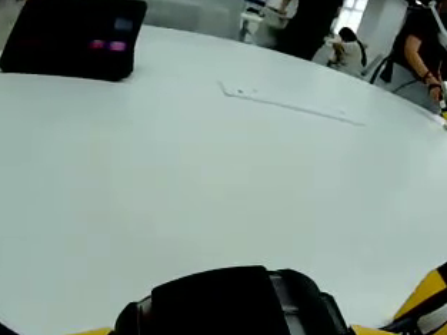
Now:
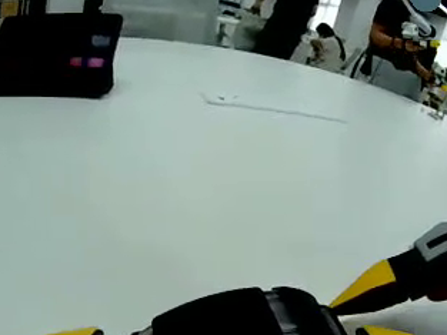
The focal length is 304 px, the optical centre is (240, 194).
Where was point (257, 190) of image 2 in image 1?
[270, 184]
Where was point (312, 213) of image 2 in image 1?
[323, 211]
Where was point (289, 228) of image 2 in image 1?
[299, 224]
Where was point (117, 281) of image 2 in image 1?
[122, 261]
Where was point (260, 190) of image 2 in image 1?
[273, 184]
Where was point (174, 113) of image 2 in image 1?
[193, 102]
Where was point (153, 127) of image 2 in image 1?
[170, 114]
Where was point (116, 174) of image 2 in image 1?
[130, 156]
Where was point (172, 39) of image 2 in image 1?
[194, 31]
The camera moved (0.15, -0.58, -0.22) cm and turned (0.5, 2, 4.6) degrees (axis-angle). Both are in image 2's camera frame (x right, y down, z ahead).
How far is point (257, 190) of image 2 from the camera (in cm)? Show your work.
Same point in image 1: (270, 184)
Lens distortion: small
Corrected for the turn = (270, 184) rotated by (-0.5, -2, -4.6) degrees = (259, 185)
Disparity in y = 185 - 190 = -5 px, too small to triangulate
Estimated depth ≈ 30.9 cm
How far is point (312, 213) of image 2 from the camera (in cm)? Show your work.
Same point in image 1: (323, 211)
Lens distortion: small
Corrected for the turn = (323, 211) rotated by (-0.5, -2, -4.6) degrees = (313, 207)
Disparity in y = 207 - 213 = -6 px, too small to triangulate
Estimated depth ≈ 29.9 cm
